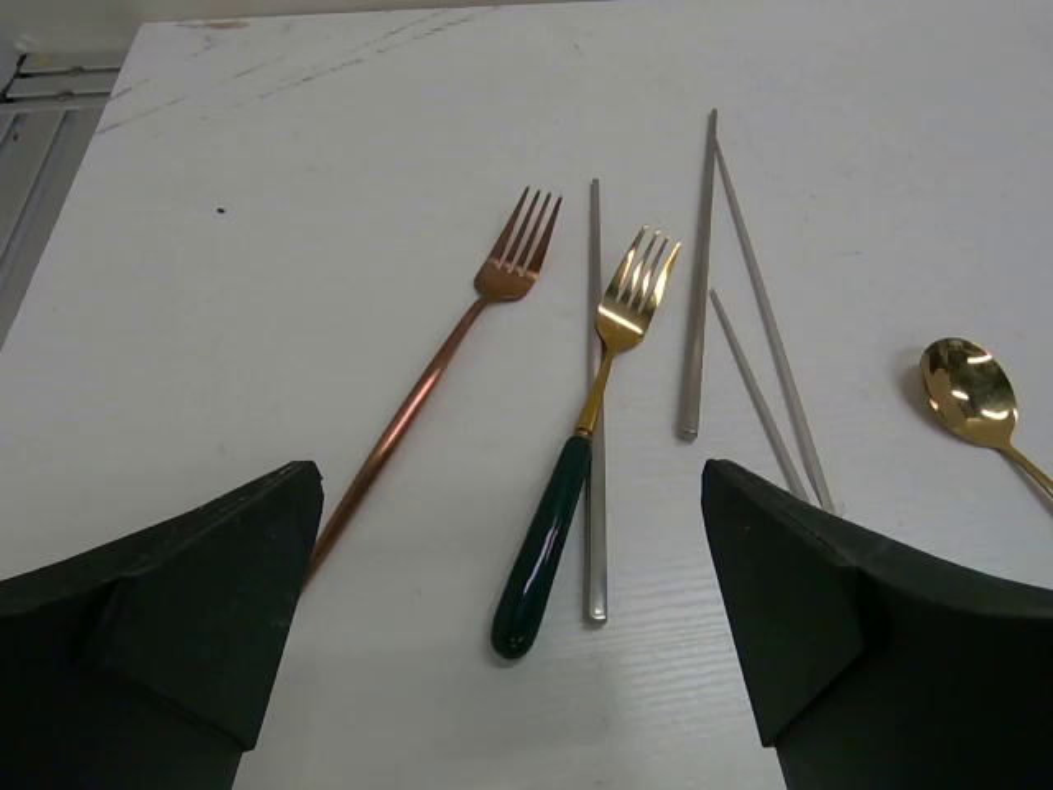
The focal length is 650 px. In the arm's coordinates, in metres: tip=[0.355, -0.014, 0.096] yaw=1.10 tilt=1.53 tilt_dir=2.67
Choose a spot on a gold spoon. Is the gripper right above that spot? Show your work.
Gold spoon: at (971, 390)
Where the gripper would land: (511, 594)
Offset right in the image ≈ 0.185 m
Offset up in the image ≈ 0.081 m
Image right, in the arm's axes = (cos(yaw), sin(yaw)) = (cos(1.10), sin(1.10)) = (0.454, 0.891)
Image up, in the arm's axes = (-sin(yaw), cos(yaw)) = (-0.891, 0.454)
Move = offset right · image right + offset up · image up = 0.185 · (0.454, 0.891) + 0.081 · (-0.891, 0.454) = (0.012, 0.202) m
Goal = tip + move = (0.355, -0.014) + (0.012, 0.202) = (0.367, 0.188) m
Length of the move = √(0.012² + 0.202²) = 0.202 m
Lined up (within 0.02 m)? 0.202 ≥ 0.02, so no
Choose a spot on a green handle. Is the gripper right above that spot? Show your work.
Green handle: at (520, 609)
Where the gripper would land: (511, 594)
Offset right in the image ≈ 0.003 m
Offset up in the image ≈ -0.005 m
Image right, in the arm's axes = (cos(yaw), sin(yaw)) = (cos(1.10), sin(1.10)) = (0.454, 0.891)
Image up, in the arm's axes = (-sin(yaw), cos(yaw)) = (-0.891, 0.454)
Move = offset right · image right + offset up · image up = 0.003 · (0.454, 0.891) + (-0.005) · (-0.891, 0.454) = (0.006, 0.000) m
Goal = tip + move = (0.355, -0.014) + (0.006, 0.000) = (0.361, -0.014) m
Length of the move = √(0.006² + 0.000²) = 0.006 m
Lined up (within 0.02 m)? 0.006 < 0.02, so yes
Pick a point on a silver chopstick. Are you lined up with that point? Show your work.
Silver chopstick: at (813, 468)
Where the gripper would land: (511, 594)
Offset right in the image ≈ 0.118 m
Offset up in the image ≈ 0.053 m
Image right, in the arm's axes = (cos(yaw), sin(yaw)) = (cos(1.10), sin(1.10)) = (0.454, 0.891)
Image up, in the arm's axes = (-sin(yaw), cos(yaw)) = (-0.891, 0.454)
Move = offset right · image right + offset up · image up = 0.118 · (0.454, 0.891) + 0.053 · (-0.891, 0.454) = (0.006, 0.129) m
Goal = tip + move = (0.355, -0.014) + (0.006, 0.129) = (0.361, 0.115) m
Length of the move = √(0.006² + 0.129²) = 0.129 m
Lined up (within 0.02 m)? 0.129 ≥ 0.02, so no
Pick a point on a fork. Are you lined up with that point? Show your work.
Fork: at (627, 308)
Where the gripper would land: (511, 594)
Offset right in the image ≈ 0.051 m
Offset up in the image ≈ 0.130 m
Image right, in the arm's axes = (cos(yaw), sin(yaw)) = (cos(1.10), sin(1.10)) = (0.454, 0.891)
Image up, in the arm's axes = (-sin(yaw), cos(yaw)) = (-0.891, 0.454)
Move = offset right · image right + offset up · image up = 0.051 · (0.454, 0.891) + 0.130 · (-0.891, 0.454) = (-0.093, 0.104) m
Goal = tip + move = (0.355, -0.014) + (-0.093, 0.104) = (0.262, 0.090) m
Length of the move = √((-0.093)² + 0.104²) = 0.140 m
Lined up (within 0.02 m)? 0.140 ≥ 0.02, so no
